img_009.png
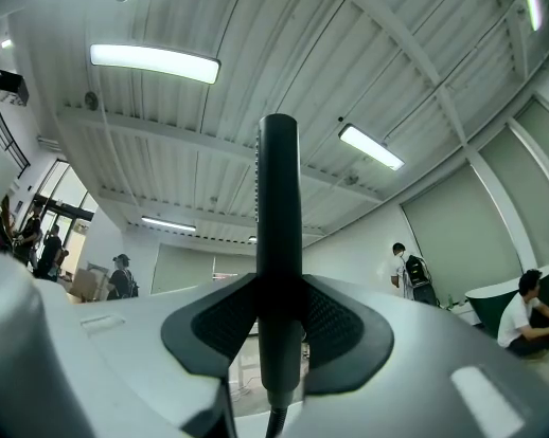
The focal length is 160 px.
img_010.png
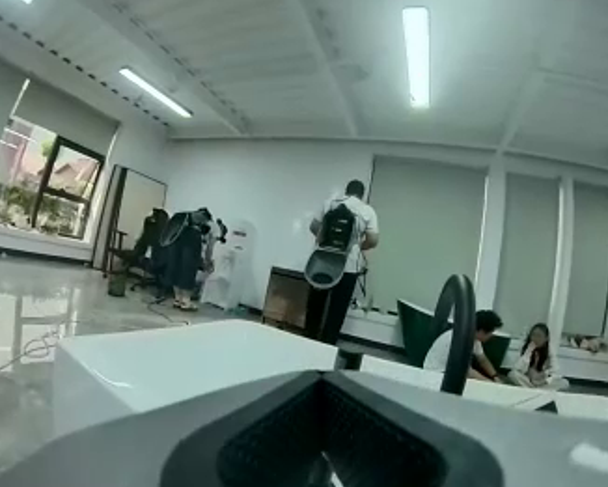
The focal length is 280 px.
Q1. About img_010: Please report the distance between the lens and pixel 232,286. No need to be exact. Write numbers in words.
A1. three hundred ninety-six centimetres

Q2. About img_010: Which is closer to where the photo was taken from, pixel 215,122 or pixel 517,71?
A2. pixel 517,71

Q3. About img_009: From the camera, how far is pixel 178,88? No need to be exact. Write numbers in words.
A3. one hundred seventeen centimetres

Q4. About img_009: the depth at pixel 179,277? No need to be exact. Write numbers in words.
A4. four hundred thirty-two centimetres

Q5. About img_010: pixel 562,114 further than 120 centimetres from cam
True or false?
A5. true

